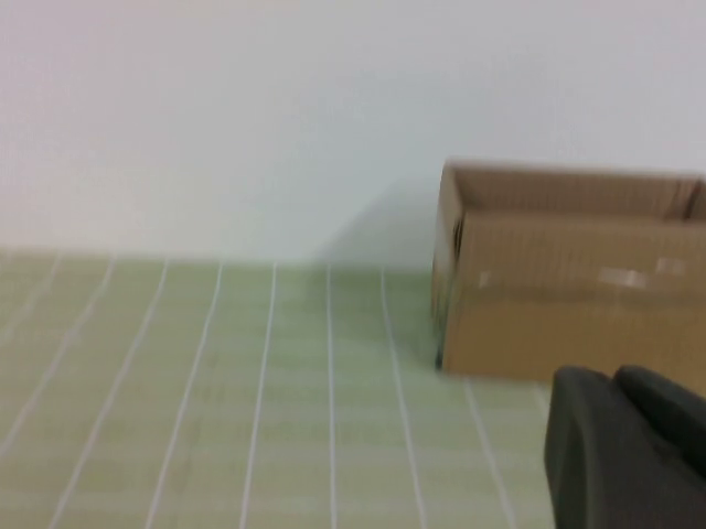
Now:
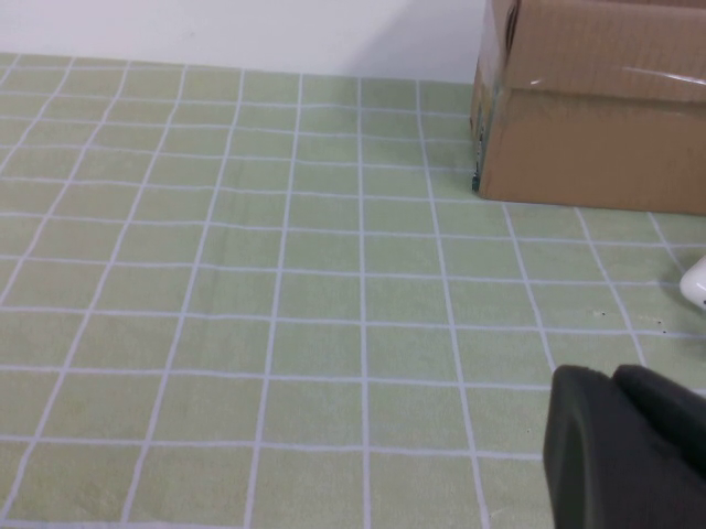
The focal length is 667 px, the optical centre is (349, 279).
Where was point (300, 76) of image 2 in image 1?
[274, 266]
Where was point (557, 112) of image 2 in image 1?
[505, 302]
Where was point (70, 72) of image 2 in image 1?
[57, 265]
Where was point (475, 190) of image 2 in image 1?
[438, 368]
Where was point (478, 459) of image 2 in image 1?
out of view
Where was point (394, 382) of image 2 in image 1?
out of view
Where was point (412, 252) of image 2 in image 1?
[380, 434]
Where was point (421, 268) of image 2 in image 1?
[389, 450]
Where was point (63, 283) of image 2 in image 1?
[38, 476]
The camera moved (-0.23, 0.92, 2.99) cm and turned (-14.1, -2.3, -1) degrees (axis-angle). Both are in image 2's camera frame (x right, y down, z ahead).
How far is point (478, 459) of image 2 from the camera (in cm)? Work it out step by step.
Same point in image 1: out of view, so can't triangulate
Depth by eye ≈ 30.8 cm
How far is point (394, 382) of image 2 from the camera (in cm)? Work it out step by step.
Same point in image 1: out of view, so can't triangulate
Depth by eye ≈ 34.0 cm
